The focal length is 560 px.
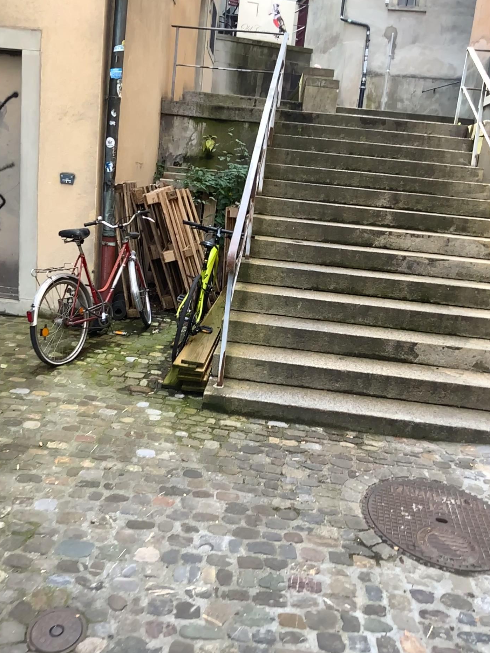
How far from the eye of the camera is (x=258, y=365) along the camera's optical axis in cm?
388

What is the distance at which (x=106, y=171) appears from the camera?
4712 millimetres

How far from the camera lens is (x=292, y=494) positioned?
108 inches

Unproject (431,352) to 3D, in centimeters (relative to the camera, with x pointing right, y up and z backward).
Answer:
(135, -19, -406)

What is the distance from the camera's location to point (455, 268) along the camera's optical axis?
4.75 m

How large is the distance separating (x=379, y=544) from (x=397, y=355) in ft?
5.98

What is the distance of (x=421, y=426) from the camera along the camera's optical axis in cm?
354

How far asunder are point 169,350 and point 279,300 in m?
1.03

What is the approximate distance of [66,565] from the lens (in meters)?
2.12

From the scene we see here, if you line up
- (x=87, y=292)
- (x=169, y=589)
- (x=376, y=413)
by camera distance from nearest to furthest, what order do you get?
(x=169, y=589) < (x=376, y=413) < (x=87, y=292)

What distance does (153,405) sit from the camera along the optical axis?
3.51 m

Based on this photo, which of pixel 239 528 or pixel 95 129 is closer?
pixel 239 528

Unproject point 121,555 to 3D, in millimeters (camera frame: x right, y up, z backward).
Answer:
(-481, -892, -2196)

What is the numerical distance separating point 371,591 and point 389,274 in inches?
120

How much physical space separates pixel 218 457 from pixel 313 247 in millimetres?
2434

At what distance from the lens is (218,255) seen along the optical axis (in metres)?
4.80

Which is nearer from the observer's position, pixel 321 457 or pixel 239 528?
pixel 239 528

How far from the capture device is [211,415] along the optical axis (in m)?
3.47

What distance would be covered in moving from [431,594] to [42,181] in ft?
13.6

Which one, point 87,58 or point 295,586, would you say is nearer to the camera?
point 295,586

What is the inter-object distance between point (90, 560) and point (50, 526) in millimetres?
274

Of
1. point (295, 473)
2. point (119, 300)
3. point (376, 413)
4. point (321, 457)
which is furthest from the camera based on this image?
point (119, 300)

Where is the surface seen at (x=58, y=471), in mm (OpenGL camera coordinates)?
(-898, -697, -2703)
